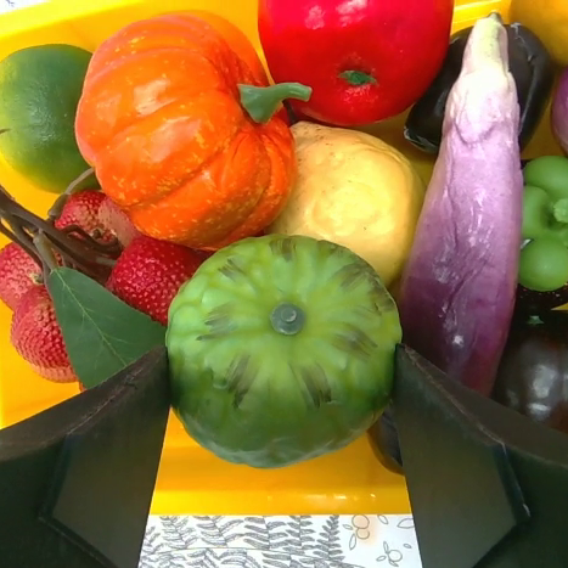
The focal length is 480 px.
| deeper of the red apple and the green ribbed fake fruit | red apple |
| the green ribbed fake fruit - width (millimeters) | 67 |
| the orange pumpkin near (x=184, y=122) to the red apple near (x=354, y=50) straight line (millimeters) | 71 |
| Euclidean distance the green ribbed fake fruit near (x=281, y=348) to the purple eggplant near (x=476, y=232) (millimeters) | 78 |
